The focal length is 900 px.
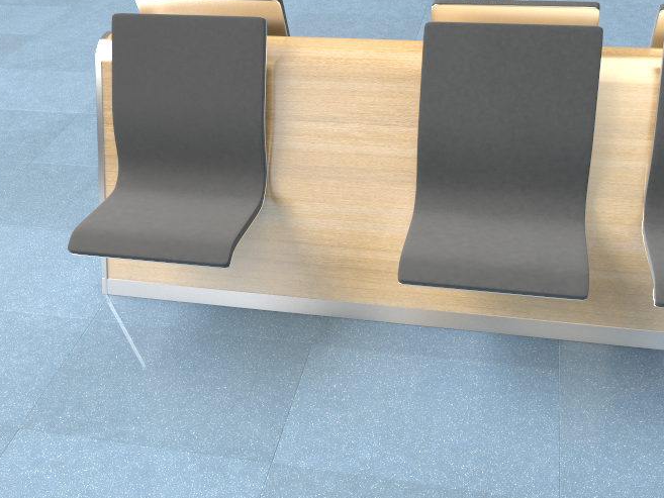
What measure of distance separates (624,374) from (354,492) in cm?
89

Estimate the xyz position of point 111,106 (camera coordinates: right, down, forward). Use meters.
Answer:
(-0.71, -0.46, 2.87)

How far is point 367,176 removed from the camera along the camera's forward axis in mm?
2755

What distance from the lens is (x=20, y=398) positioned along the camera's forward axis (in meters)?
2.62

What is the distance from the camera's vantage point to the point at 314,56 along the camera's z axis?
271cm

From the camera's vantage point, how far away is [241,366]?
2.71 m

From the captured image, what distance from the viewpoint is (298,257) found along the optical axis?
2.86 meters

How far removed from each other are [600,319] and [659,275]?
0.42 m

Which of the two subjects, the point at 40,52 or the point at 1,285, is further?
the point at 40,52

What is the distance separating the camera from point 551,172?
2589mm

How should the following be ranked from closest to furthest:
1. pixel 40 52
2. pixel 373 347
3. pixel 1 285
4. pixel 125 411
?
pixel 125 411 < pixel 373 347 < pixel 1 285 < pixel 40 52

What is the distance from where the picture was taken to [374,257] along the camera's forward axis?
111 inches

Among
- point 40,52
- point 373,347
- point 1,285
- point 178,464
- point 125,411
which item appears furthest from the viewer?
point 40,52

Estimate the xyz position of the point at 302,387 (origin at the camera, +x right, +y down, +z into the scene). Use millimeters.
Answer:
(-86, 403, 2620)

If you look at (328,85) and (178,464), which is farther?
(328,85)

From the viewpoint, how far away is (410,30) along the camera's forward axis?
16.3ft

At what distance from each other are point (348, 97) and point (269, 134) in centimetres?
28

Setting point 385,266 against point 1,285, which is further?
point 1,285

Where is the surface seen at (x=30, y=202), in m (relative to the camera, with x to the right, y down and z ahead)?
(-1.21, -0.19, 3.57)

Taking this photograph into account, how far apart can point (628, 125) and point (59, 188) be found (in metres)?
2.25

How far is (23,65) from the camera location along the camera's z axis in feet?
15.7

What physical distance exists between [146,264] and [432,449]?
3.81 ft

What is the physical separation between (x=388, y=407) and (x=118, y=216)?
98 cm
